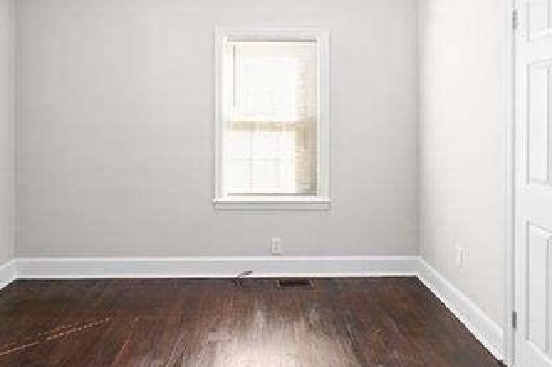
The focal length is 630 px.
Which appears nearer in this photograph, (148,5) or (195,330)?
(195,330)

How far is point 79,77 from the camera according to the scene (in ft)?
16.3

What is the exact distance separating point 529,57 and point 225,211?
111 inches

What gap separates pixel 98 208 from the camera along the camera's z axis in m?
5.09

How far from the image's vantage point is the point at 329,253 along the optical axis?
5.20m

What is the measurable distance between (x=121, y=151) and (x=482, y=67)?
2.86 meters

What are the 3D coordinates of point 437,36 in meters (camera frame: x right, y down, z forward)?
(1.19, -1.10, 4.58)

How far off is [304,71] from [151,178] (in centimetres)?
153

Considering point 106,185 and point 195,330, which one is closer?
point 195,330

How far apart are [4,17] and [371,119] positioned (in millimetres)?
3012

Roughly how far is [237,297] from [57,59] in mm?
2363

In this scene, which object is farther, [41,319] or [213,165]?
[213,165]

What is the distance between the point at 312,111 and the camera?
16.9ft

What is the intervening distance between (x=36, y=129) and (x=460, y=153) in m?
3.27

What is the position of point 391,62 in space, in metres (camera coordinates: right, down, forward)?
(0.95, -0.99, 5.07)

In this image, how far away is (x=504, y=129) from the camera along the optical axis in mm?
3328

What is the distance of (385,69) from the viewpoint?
507cm

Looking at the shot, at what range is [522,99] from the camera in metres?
3.11

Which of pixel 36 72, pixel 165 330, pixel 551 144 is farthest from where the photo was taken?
pixel 36 72

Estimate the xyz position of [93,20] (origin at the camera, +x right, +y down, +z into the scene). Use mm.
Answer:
(-1481, -1318, 4935)

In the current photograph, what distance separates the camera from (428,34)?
478 centimetres

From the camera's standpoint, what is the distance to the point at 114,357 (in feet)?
11.5

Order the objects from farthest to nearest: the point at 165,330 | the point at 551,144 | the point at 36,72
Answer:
1. the point at 36,72
2. the point at 165,330
3. the point at 551,144
